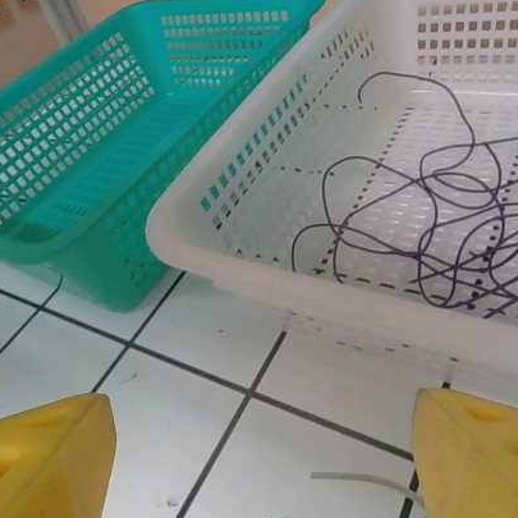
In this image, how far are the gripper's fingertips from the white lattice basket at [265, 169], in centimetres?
About 25 centimetres.
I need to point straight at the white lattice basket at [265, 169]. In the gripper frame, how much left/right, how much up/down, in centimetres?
1 centimetre to the right, 4 centimetres down.
